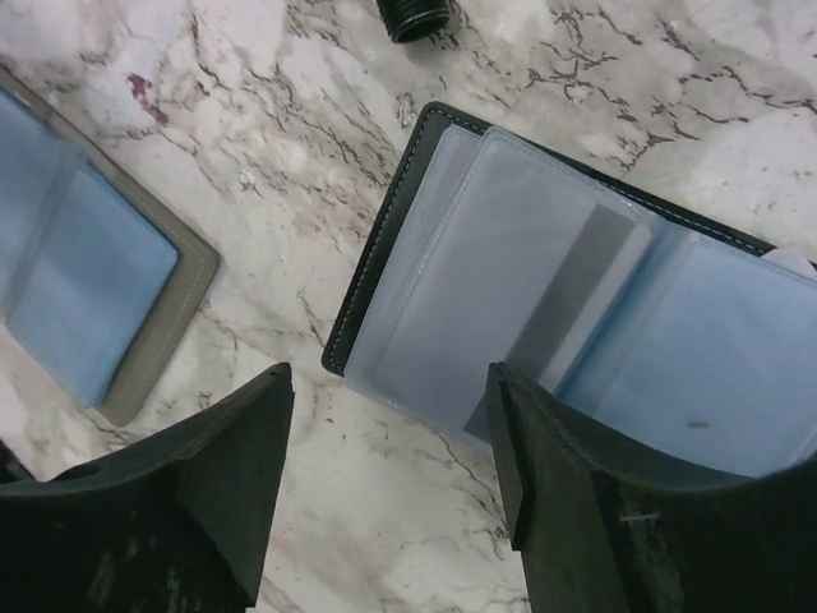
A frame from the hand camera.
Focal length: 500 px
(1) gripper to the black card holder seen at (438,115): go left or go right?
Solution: right
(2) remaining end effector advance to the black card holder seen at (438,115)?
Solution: 0.073 m
